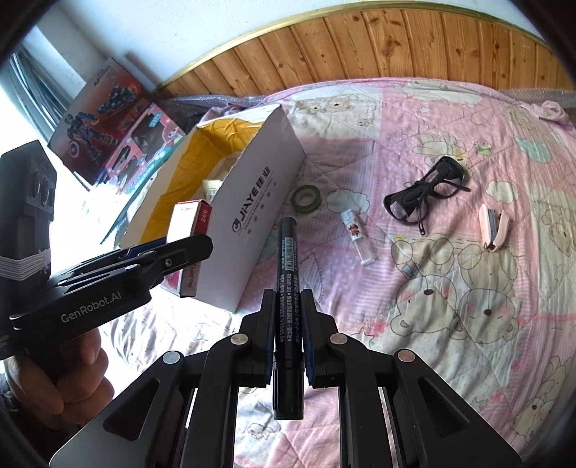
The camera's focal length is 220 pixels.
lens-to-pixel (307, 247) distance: 31.0 cm
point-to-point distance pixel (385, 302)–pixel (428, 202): 15.3 cm
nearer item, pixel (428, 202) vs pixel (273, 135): Pixel (428, 202)
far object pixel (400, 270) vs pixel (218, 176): Pixel (218, 176)
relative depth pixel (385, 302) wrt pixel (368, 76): -20.2 cm
